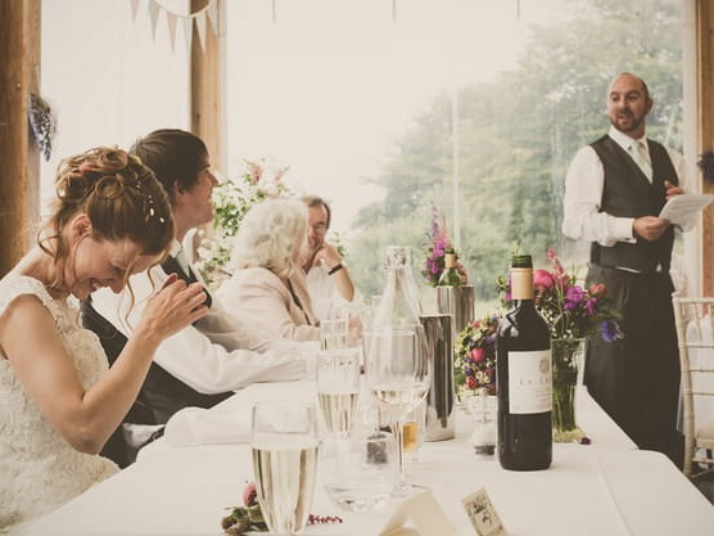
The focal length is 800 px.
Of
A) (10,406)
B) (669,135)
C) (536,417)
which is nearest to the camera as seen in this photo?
(536,417)

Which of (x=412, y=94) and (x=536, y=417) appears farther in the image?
(x=412, y=94)

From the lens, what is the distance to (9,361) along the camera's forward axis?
1.51 metres

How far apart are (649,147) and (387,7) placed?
7.07 ft

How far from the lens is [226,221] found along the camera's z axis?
396cm

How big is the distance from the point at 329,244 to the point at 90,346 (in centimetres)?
295

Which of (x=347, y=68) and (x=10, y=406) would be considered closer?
(x=10, y=406)

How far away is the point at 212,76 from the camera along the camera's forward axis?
17.7 ft

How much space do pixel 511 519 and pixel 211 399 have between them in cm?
162

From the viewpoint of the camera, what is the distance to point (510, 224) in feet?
16.9

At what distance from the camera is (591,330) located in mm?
1309

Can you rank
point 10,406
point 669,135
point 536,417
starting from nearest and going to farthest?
1. point 536,417
2. point 10,406
3. point 669,135

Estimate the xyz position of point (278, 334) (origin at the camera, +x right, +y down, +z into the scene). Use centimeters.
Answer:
(-29, 24, 288)

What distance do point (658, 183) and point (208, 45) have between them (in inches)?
122

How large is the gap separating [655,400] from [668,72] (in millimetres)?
2516

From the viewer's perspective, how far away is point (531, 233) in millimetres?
5166

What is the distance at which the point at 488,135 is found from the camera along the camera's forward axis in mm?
5181

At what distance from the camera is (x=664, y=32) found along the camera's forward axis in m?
5.02

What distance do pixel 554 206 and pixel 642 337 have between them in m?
1.88

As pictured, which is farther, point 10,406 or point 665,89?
point 665,89

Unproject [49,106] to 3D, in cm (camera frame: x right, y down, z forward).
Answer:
(-127, -67, 327)

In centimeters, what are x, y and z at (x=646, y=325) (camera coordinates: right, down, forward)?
(125, 25, 344)

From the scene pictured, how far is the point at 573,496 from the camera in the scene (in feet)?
3.11
